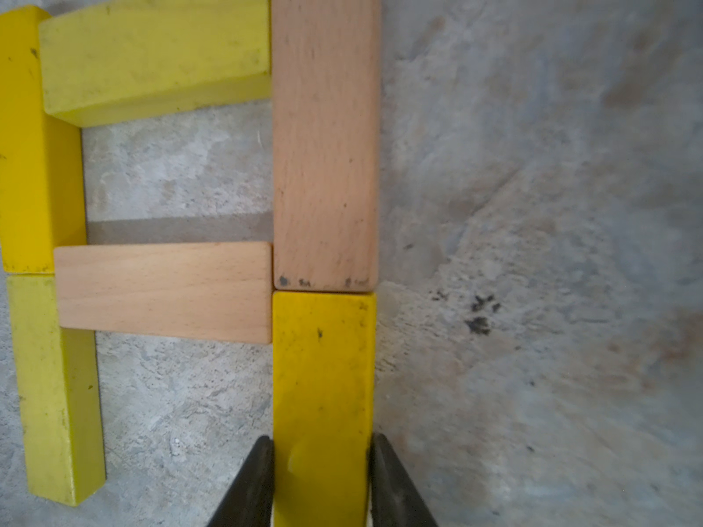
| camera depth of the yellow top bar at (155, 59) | 0.090 m |
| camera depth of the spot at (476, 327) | 0.091 m |
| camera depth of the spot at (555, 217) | 0.087 m |
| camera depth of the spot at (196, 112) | 0.103 m |
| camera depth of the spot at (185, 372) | 0.110 m |
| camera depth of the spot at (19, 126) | 0.101 m |
